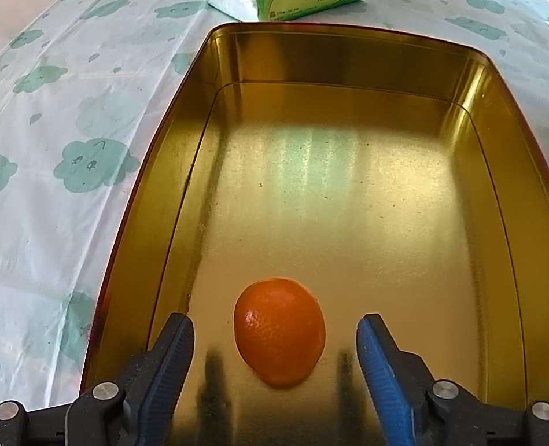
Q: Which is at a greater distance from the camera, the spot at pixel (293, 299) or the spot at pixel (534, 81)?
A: the spot at pixel (534, 81)
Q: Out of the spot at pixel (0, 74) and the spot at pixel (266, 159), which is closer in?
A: the spot at pixel (266, 159)
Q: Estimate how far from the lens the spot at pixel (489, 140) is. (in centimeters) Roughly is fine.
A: 19 cm
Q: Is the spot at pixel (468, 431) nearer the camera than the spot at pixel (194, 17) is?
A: yes
